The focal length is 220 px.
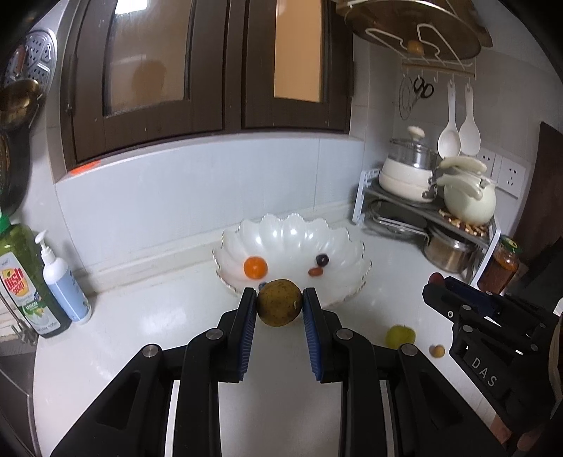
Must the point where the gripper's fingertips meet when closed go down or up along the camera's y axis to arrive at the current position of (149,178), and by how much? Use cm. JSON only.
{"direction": "up", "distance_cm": 14.5}

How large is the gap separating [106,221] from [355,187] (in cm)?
67.4

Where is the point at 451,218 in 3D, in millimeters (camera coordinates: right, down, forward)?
(419, -50, 403)

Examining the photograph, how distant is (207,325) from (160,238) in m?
0.20

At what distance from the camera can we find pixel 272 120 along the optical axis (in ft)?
1.54

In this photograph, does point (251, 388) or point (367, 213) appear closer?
point (251, 388)

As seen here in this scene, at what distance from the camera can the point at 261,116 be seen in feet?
1.48

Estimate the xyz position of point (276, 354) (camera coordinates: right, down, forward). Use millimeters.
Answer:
(-5, 168, 283)

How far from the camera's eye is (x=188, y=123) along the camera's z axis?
37.9 centimetres

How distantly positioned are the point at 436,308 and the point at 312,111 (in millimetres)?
559

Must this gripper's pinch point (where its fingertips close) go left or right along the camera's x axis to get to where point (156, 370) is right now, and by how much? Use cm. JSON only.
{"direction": "left", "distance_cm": 4.0}

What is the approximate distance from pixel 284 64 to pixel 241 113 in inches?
7.23

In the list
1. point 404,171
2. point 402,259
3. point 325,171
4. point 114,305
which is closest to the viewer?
point 114,305

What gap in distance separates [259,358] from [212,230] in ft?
0.95

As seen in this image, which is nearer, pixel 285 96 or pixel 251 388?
pixel 251 388

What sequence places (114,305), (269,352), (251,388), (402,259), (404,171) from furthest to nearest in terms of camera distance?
(402,259) > (404,171) > (114,305) > (269,352) > (251,388)

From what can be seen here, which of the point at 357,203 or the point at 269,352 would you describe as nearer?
the point at 269,352

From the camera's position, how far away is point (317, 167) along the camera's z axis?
1.733 feet

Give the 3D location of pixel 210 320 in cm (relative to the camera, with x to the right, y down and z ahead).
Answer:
(-11.5, 13.5, 33.0)

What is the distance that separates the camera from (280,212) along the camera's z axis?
538 mm

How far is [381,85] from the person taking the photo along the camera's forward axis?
1.602 ft

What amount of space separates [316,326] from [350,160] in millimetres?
596

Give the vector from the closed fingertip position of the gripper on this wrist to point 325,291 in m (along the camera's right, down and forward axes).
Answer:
(0.085, 0.061, 0.252)

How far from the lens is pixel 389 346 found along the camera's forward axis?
0.867 feet

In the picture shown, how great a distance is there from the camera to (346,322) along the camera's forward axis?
0.33m

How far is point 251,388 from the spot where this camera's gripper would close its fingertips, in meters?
0.20

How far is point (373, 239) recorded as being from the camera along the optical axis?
56.7 cm
